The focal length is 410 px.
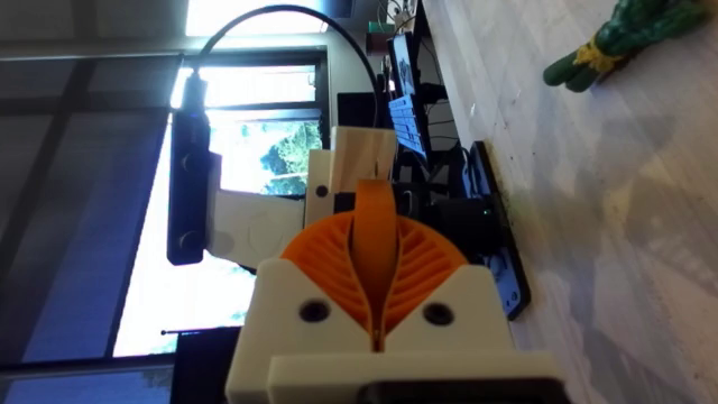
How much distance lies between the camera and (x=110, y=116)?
9.234 feet

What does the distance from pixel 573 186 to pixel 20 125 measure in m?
3.412

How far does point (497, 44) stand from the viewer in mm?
442

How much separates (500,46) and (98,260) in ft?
8.499

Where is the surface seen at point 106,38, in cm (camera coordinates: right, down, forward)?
(-191.1, -116.8, 303.5)

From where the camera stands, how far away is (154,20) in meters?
3.132

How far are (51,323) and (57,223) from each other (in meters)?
0.594

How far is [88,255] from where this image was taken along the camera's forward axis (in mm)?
2350

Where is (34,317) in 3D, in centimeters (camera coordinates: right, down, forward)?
(-173.1, 63.6, 215.1)

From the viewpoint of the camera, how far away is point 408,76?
90.0 centimetres

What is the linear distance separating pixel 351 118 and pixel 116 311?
1670 mm

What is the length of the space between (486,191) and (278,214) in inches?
9.75

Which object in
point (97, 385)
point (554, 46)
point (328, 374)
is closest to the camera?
point (328, 374)

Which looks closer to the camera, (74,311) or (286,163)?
(74,311)

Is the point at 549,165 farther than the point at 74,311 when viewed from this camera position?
No

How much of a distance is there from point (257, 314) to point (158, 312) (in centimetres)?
255.0

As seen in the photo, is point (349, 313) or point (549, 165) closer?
point (349, 313)

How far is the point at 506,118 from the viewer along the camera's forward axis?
42.6 centimetres

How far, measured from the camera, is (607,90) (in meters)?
0.264

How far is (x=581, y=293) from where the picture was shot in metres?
0.302

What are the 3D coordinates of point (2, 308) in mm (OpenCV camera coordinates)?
(-1897, 589, 2153)

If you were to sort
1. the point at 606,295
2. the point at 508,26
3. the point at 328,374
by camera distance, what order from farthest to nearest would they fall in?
the point at 508,26, the point at 606,295, the point at 328,374

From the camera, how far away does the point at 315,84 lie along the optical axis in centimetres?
347.2
